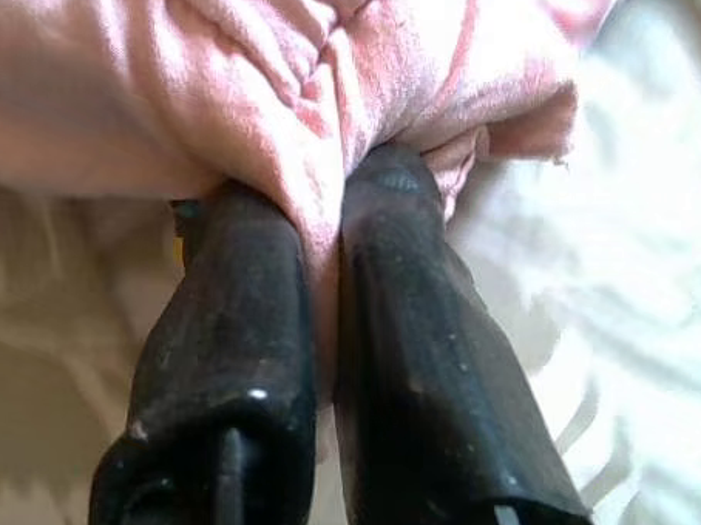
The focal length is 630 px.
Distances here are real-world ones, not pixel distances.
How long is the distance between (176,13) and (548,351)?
5.13 inches

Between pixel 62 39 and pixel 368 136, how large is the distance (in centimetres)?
4.1

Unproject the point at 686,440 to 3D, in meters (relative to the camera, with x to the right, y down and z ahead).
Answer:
(0.086, 0.046, 0.168)

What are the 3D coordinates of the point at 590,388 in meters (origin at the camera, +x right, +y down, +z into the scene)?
(0.062, 0.033, 0.167)

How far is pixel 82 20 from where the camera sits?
0.245ft

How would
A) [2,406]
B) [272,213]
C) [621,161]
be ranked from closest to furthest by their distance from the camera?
[272,213], [2,406], [621,161]

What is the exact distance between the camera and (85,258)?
6.39 inches

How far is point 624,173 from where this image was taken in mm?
184

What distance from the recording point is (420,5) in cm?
8.7

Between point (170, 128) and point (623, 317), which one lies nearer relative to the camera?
point (170, 128)

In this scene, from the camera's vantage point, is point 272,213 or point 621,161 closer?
point 272,213

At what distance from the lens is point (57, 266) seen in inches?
6.34

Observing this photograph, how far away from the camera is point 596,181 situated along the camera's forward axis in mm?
181

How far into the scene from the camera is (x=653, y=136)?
189 millimetres

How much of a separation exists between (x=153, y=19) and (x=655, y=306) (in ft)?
0.503

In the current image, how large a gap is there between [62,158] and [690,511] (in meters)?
0.167

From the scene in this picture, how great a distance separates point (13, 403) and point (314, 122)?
13.0 centimetres

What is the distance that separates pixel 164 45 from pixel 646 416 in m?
0.152

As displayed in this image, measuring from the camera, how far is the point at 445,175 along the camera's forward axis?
0.419 ft

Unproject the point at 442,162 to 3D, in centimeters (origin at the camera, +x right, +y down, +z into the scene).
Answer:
(1.7, -1.9, 12.3)

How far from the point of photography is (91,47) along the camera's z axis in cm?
7.4

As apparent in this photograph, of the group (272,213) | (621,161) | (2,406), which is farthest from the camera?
(621,161)

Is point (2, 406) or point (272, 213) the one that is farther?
point (2, 406)
